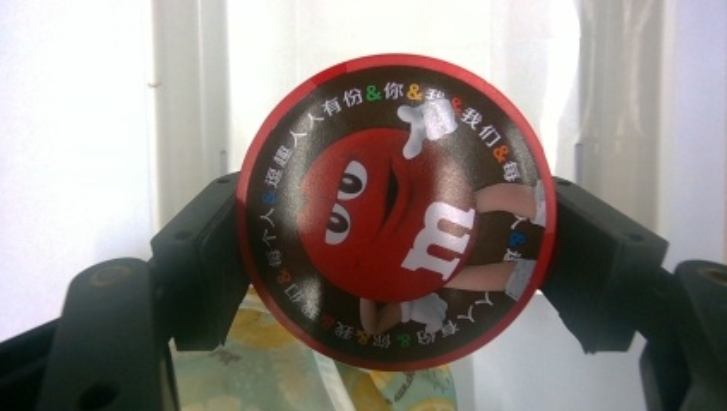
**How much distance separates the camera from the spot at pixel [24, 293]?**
8.6in

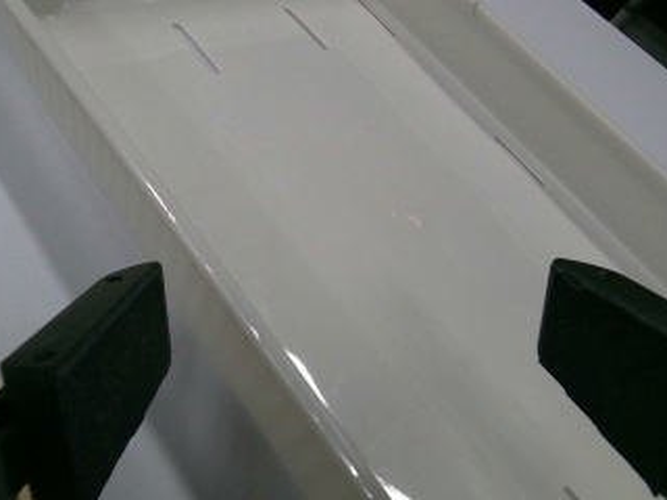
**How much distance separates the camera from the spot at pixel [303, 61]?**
8.6in

